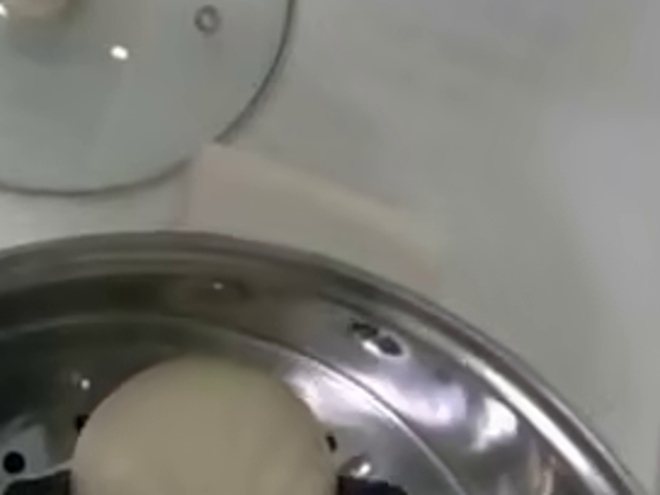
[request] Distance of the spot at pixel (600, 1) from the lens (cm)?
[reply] 57.1 cm
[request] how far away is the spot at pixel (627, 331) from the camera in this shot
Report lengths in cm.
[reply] 51.1 cm
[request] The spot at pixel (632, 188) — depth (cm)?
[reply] 54.1 cm
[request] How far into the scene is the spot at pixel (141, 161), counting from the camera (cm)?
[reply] 41.5 cm
